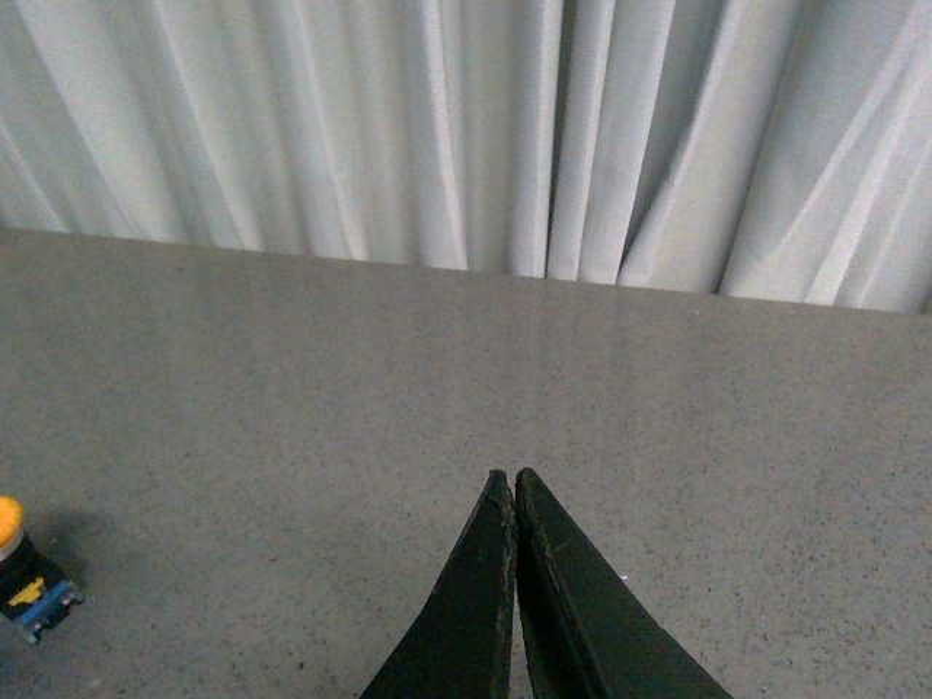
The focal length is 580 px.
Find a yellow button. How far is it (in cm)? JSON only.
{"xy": [10, 510], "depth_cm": 28.1}
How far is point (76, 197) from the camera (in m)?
0.727
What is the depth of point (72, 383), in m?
0.479
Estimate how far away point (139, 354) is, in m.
0.516
